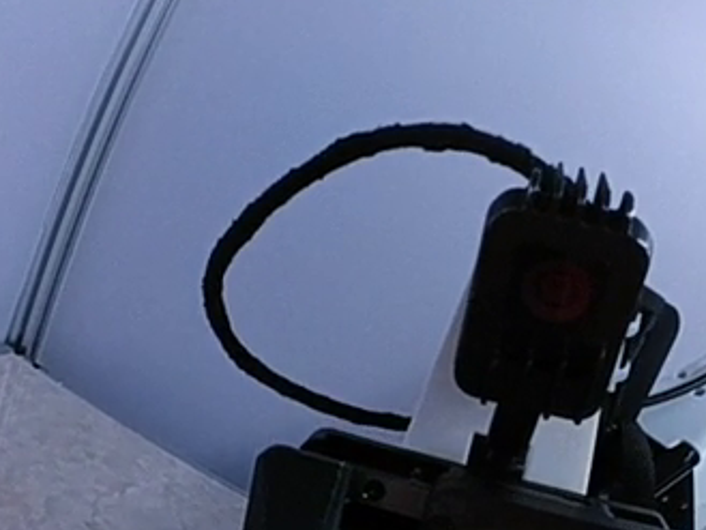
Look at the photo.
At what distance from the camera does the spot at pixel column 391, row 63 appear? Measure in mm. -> 740
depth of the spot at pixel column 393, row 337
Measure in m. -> 0.750
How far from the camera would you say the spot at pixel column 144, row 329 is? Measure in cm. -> 81.7
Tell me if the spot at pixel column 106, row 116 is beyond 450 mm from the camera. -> yes
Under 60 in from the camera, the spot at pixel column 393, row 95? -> yes
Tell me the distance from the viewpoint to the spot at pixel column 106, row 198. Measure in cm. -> 82.2
